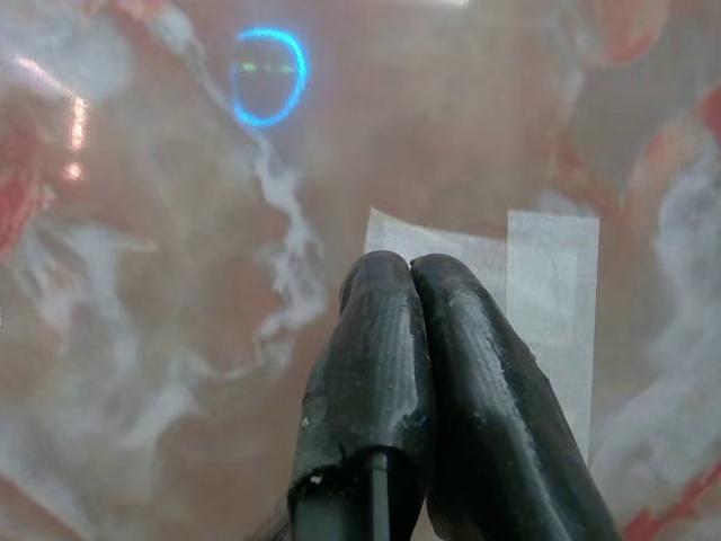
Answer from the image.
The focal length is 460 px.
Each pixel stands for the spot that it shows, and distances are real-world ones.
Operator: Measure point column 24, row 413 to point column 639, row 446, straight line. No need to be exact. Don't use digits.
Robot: two hundred twenty-three millimetres
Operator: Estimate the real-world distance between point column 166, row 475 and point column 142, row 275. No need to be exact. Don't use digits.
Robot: seventy millimetres
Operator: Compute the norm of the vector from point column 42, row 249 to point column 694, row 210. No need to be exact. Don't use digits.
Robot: two hundred thirty-three millimetres
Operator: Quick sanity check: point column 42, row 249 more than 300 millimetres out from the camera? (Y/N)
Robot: N
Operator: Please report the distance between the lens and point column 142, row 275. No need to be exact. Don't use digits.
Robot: one hundred fifty-two millimetres
